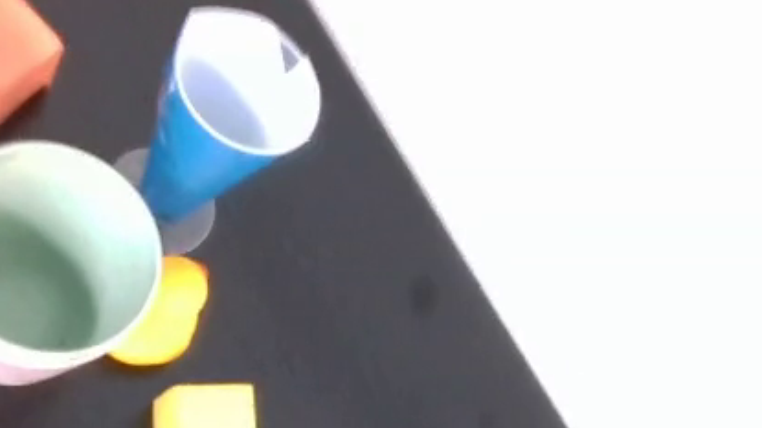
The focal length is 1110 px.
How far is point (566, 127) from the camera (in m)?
0.59
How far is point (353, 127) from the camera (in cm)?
59.7
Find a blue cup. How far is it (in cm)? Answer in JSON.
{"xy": [239, 98], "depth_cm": 42.4}
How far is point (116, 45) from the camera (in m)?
0.54
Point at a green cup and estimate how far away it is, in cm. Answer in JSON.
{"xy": [39, 239], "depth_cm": 47.3}
